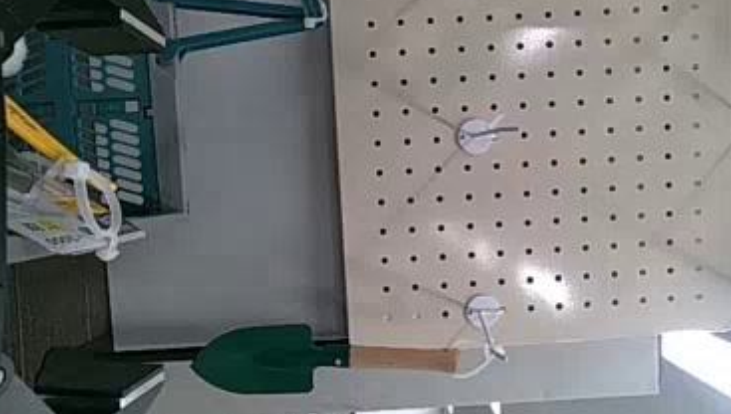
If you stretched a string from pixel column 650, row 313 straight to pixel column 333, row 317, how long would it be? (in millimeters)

The vector from pixel column 650, row 313 to pixel column 333, row 317 has a length of 328 mm.

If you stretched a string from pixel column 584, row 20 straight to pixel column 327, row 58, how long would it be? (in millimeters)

The vector from pixel column 584, row 20 to pixel column 327, row 58 has a length of 258 mm.

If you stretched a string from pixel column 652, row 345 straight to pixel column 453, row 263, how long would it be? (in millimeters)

The vector from pixel column 652, row 345 to pixel column 453, row 263 has a length of 249 mm.

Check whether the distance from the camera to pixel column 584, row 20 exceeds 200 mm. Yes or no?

Yes

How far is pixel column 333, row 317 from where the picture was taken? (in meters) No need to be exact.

Pixel column 333, row 317 has a depth from the camera of 0.47 m.

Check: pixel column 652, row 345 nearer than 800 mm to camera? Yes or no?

Yes

